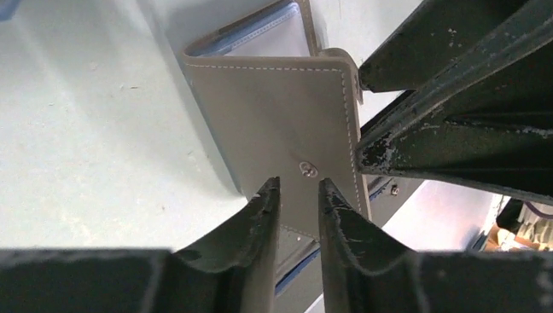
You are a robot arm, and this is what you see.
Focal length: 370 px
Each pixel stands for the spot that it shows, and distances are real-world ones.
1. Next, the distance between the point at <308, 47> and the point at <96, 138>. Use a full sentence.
The point at <308, 47> and the point at <96, 138> are 12.3 centimeters apart.
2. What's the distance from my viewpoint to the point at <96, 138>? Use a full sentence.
The camera sees the point at <96, 138> at a depth of 15.3 centimeters.
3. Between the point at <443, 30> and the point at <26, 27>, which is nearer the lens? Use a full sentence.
In the depth comparison of the point at <26, 27> and the point at <443, 30>, the closer one is the point at <26, 27>.
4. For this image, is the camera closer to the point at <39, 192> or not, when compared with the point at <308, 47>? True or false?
true
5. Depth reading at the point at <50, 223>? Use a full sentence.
From where the picture was taken, the point at <50, 223> is about 15.5 centimeters away.
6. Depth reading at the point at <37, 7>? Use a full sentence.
The estimated depth of the point at <37, 7> from the camera is 12.3 centimeters.
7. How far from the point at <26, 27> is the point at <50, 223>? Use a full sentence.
The straight-line distance between the point at <50, 223> and the point at <26, 27> is 7.6 centimeters.
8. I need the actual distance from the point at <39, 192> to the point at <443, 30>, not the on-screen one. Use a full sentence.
The vector from the point at <39, 192> to the point at <443, 30> has a length of 17.6 centimeters.
